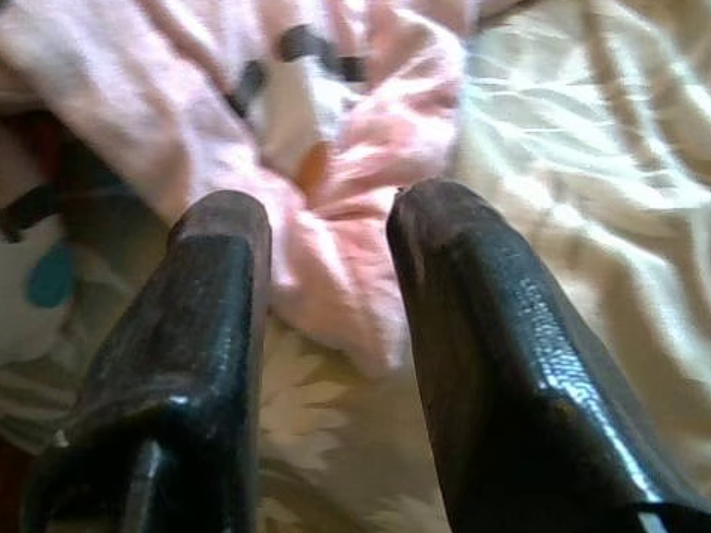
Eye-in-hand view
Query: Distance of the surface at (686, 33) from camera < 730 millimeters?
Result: Yes
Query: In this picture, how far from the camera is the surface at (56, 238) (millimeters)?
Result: 210 millimeters
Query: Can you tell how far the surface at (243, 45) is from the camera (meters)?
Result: 0.210 meters
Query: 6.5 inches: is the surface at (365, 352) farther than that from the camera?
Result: Yes
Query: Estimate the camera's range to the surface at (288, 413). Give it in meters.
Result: 0.239 meters
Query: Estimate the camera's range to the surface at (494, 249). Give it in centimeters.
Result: 7.1 centimeters
